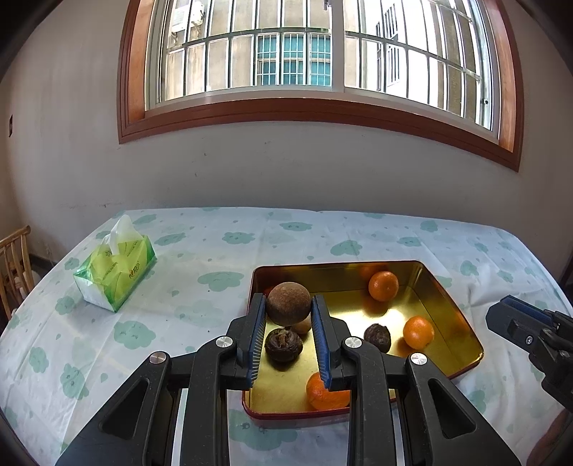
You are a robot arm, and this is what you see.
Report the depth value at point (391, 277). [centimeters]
Approx. 26.3 cm.
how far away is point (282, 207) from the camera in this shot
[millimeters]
Approx. 667 mm.
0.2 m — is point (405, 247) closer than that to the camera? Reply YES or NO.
NO.
